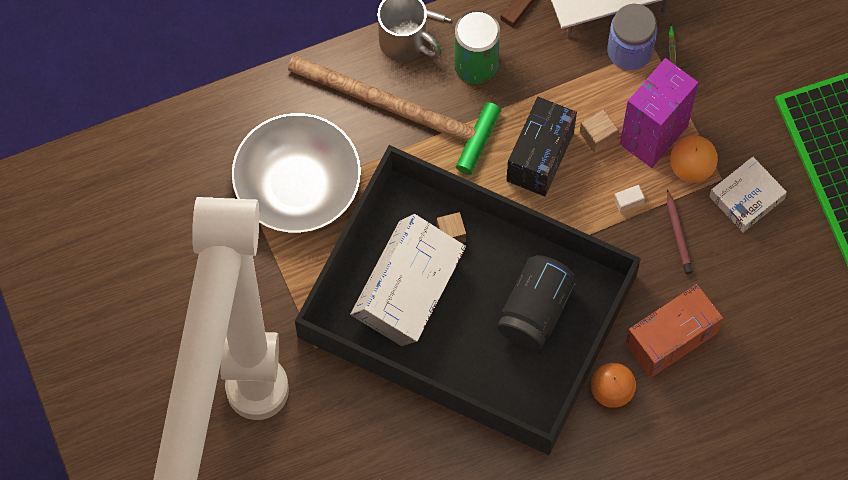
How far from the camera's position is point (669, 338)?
3.43m

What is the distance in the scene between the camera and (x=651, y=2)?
3.61m

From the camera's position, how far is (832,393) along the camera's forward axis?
11.380 ft

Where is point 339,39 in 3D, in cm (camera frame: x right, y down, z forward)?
(-12.7, -30.2, 366.8)

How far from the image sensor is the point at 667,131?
11.500 feet

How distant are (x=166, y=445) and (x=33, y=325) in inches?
25.66

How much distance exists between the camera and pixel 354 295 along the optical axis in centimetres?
351.9

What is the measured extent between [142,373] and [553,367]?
1.932 ft

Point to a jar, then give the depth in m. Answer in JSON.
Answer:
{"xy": [536, 302], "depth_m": 3.433}

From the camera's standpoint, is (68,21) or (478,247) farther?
(68,21)

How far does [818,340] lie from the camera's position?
3497 mm

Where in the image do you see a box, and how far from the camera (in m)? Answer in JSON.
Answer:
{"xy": [541, 146], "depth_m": 3.517}

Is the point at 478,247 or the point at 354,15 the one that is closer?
the point at 478,247

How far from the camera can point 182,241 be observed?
139.93 inches

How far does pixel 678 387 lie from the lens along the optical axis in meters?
3.47

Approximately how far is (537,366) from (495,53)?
1.531 ft

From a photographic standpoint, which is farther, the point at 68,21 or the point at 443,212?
the point at 68,21

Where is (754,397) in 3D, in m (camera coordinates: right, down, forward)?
(0.471, 0.225, 3.467)

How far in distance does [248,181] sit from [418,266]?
0.987 feet
